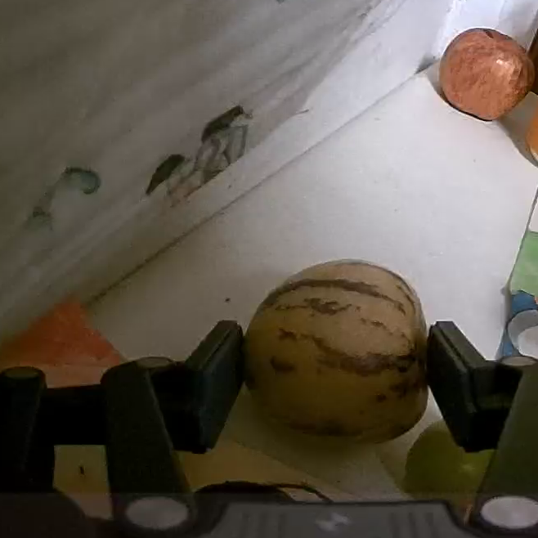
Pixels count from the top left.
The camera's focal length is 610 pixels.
Question: After turning the picture upside down, would the red apple end up nearer the bottom edge than the striped melon?
Answer: yes

Question: In a NumPy image array indexed as img[row, col] with row 0 at the top, is the row index of the striped melon smaller than that of the red apple?
Answer: no

Question: Suppose a sound pulse were emitted from the camera. Which would it hit later, the red apple or the striped melon?
Answer: the red apple

Question: If the two objects were actually the same size, which would look smaller in the image, the striped melon or the red apple?
Answer: the red apple

Question: If this photo were printed and then turned round through a half circle, which side would the red apple be on, left or right?
Answer: left

Question: Does moving the red apple a short way to the right in the image take it farther from the striped melon?
Answer: yes

